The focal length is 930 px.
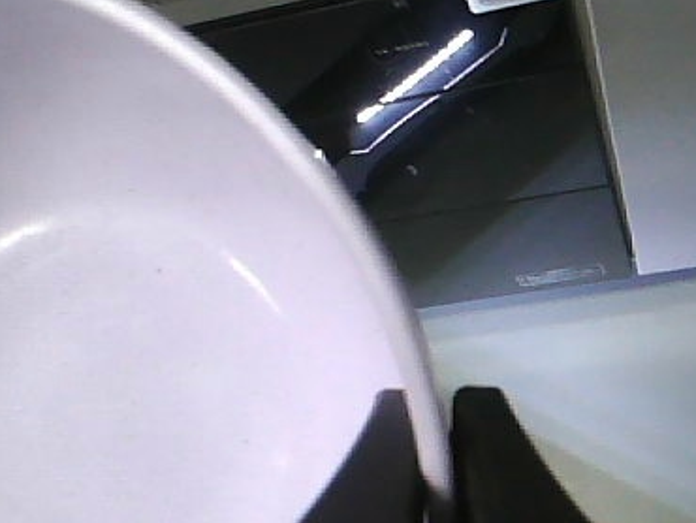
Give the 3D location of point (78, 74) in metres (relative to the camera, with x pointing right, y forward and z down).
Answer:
(-0.037, 0.134, -0.026)

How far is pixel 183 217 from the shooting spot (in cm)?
15.2

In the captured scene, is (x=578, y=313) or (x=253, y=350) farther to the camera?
(x=578, y=313)

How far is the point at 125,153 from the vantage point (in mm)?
146

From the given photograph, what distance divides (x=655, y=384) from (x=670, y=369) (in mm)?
26

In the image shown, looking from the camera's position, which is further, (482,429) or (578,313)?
(578,313)

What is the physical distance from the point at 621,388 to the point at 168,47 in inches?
42.38

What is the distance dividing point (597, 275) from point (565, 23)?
575 millimetres

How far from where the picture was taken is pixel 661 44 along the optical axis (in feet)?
1.92

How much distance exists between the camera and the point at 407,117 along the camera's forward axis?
702 mm

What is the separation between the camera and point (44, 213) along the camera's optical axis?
162mm

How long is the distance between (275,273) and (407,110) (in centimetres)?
55.6

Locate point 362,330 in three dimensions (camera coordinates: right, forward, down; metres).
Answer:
(0.002, 0.133, 0.010)

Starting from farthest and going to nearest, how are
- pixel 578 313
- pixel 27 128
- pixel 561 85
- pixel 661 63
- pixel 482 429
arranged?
pixel 578 313 > pixel 561 85 > pixel 661 63 > pixel 27 128 > pixel 482 429

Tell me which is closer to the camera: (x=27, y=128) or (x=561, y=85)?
(x=27, y=128)

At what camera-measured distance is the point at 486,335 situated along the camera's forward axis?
3.845 ft

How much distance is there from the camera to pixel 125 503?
163 millimetres

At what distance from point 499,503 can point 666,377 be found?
3.541ft

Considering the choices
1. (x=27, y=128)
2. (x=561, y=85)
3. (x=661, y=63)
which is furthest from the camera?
(x=561, y=85)

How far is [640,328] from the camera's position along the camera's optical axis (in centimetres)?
112.0

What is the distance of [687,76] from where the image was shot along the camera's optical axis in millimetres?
624

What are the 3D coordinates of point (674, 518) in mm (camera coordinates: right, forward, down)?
(378, 1060, 298)
